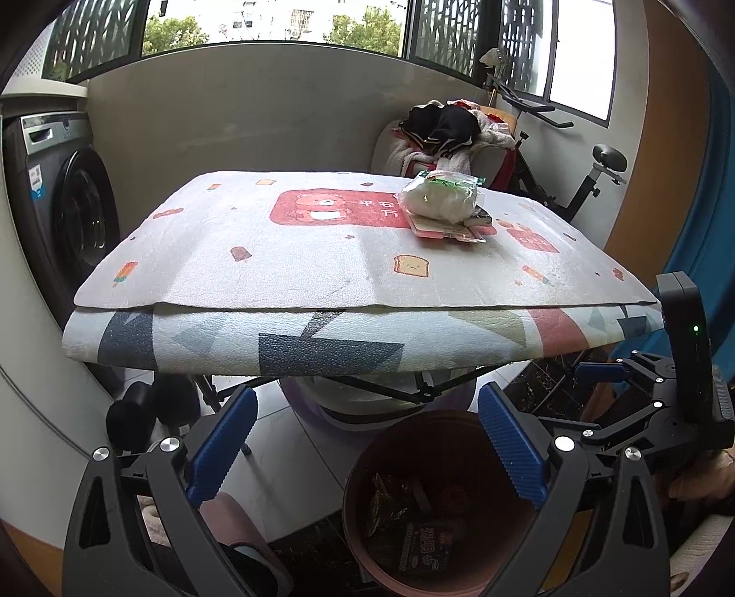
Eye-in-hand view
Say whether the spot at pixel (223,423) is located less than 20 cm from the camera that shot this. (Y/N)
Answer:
Y.
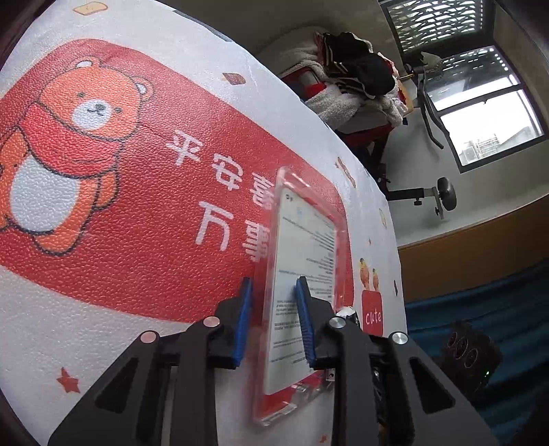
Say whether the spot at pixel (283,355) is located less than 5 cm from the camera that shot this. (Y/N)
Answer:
N.
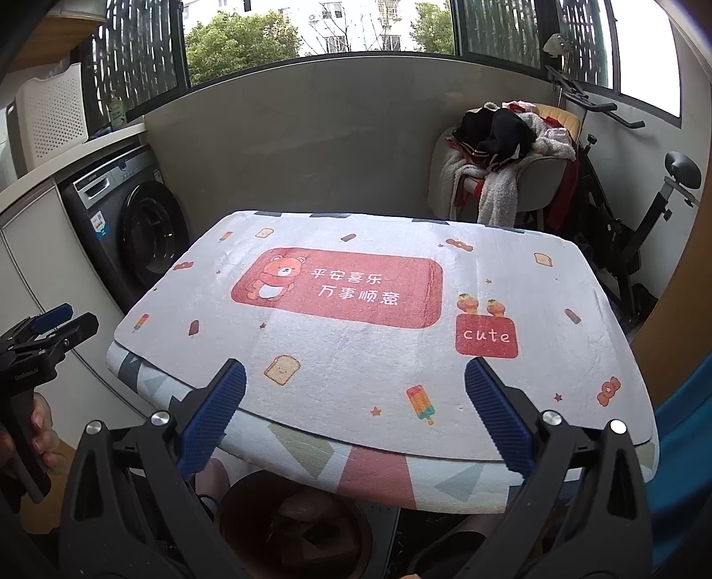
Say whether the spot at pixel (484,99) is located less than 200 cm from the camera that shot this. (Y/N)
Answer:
Y.
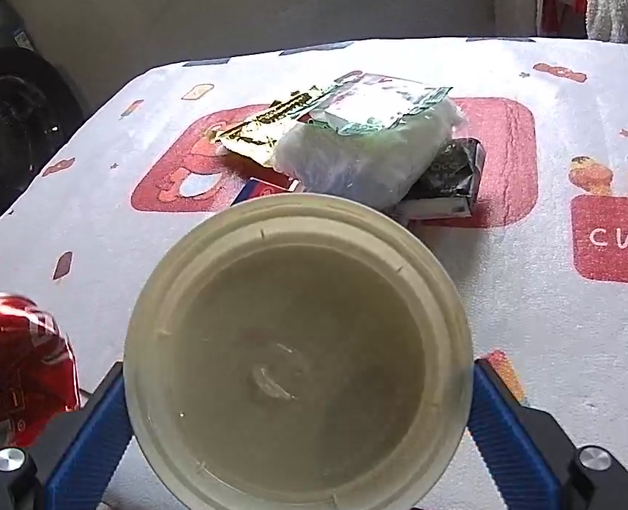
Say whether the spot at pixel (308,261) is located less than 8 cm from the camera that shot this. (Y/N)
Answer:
N.
